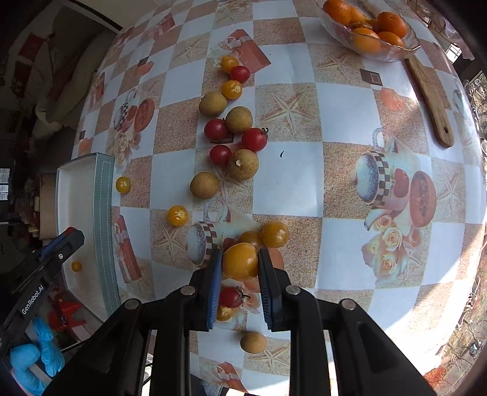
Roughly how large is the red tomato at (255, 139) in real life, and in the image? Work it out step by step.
Real span ≈ 2.1 cm
Opposite edges: (242, 135), (266, 143)
Apparent span = √((266 - 242)² + (143 - 135)²) = 25 px
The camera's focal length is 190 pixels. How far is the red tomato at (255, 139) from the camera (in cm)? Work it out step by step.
Distance from the camera = focal length · real span / apparent span = 190 · 2.1 / 25 = 16.0 cm
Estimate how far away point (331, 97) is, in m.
0.141
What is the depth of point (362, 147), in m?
0.134
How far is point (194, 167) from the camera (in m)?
0.188
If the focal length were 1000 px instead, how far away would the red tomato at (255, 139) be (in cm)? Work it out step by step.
Distance from the camera = focal length · real span / apparent span = 1000 · 2.1 / 25 = 84.0 cm
